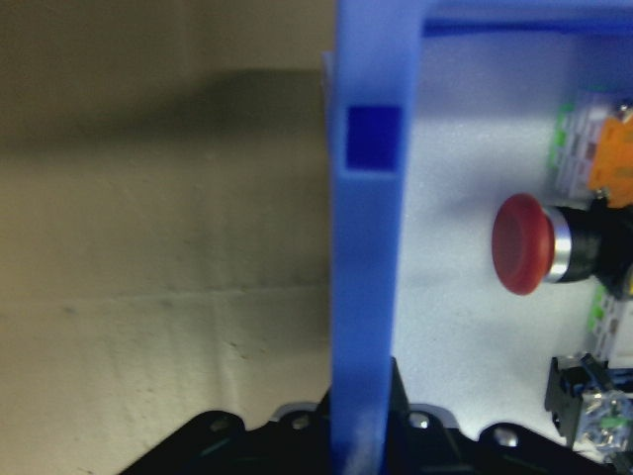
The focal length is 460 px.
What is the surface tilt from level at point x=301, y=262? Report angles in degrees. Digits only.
0
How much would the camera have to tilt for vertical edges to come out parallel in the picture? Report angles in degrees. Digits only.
65
